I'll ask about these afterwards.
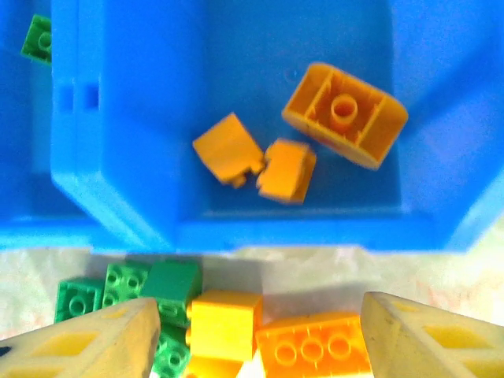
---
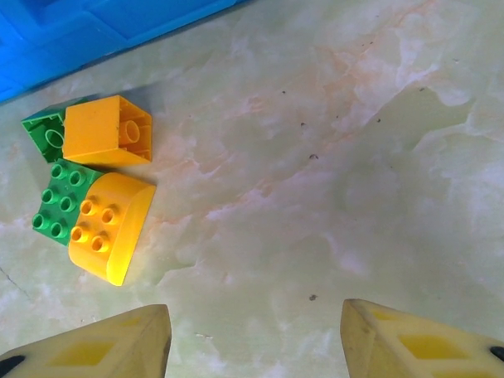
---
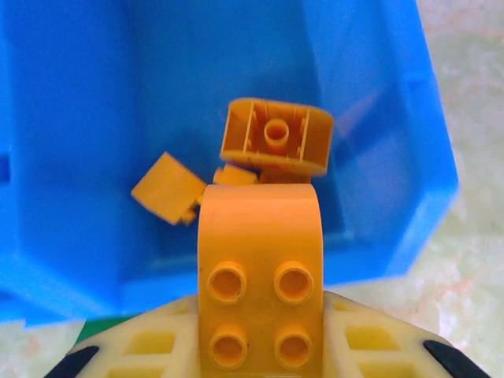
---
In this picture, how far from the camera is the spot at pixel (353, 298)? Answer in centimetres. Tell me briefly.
It's roughly 19.7 cm from the lens.
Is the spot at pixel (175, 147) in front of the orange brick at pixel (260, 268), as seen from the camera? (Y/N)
N
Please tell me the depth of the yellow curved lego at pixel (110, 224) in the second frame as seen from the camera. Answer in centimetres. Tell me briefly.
Around 17.8 cm.
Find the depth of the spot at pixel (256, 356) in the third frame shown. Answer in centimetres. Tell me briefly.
That's 7.2 cm.
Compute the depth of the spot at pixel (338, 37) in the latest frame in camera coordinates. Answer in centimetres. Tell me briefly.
About 15.3 cm from the camera.
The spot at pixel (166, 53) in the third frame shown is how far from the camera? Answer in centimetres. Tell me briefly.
About 22.1 cm.
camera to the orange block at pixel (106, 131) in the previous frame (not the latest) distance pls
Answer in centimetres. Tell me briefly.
About 17.7 cm from the camera.
